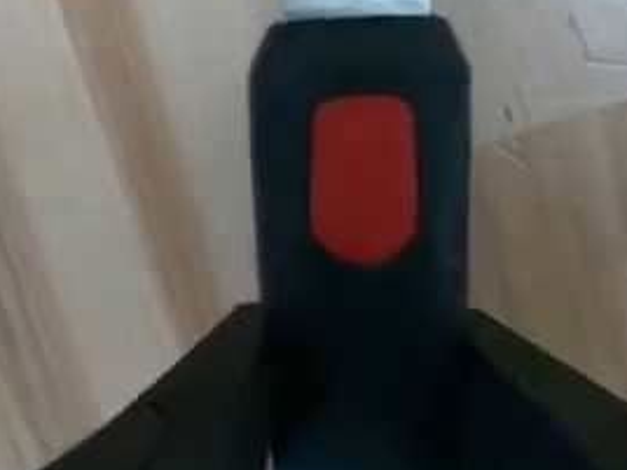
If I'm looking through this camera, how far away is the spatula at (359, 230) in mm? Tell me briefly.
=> Maybe 89mm.
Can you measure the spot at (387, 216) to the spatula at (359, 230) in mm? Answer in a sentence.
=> That's roughly 4mm.
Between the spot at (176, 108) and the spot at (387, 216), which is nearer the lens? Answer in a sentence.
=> The closer one is the spot at (387, 216).
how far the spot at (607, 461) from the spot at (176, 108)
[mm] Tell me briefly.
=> About 73mm apart.
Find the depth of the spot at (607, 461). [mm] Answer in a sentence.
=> I'd say 65mm.
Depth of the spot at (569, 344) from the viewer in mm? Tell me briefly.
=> Looks like 111mm.
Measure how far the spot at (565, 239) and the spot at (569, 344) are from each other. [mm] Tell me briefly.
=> Roughly 15mm.
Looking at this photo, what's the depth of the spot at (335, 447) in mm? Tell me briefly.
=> Approximately 95mm.
